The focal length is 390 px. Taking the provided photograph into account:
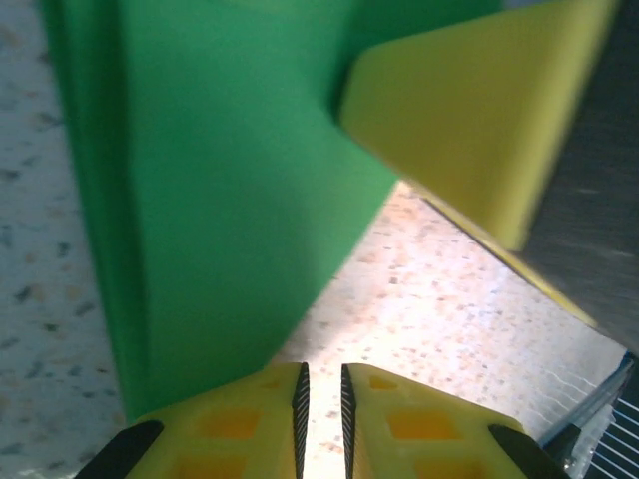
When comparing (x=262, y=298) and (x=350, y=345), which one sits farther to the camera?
(x=350, y=345)

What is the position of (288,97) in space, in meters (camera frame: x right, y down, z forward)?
(-0.006, -0.026, 0.070)

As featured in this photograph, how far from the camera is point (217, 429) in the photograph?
0.210 ft

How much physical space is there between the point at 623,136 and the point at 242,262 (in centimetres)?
6.4

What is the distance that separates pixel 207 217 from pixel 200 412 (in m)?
0.034

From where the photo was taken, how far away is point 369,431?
60 mm

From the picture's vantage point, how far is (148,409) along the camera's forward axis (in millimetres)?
75

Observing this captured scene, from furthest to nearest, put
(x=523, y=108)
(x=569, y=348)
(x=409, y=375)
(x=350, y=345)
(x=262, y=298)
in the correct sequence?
(x=569, y=348), (x=409, y=375), (x=350, y=345), (x=262, y=298), (x=523, y=108)

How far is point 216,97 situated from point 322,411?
0.090m

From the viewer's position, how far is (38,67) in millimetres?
48

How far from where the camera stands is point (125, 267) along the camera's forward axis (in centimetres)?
6.3

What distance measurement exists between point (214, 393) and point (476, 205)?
0.057 metres

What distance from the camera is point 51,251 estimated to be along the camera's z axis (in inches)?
2.21

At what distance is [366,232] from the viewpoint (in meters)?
0.097

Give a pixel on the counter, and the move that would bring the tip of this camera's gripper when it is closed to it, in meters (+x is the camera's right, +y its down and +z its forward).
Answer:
[448,288], offset (0.043, -0.017, 0.040)

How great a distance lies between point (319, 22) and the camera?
6.9 cm

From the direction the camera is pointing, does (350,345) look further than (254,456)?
Yes

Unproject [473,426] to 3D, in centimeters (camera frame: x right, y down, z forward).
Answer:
(2.4, 3.0, 6.1)
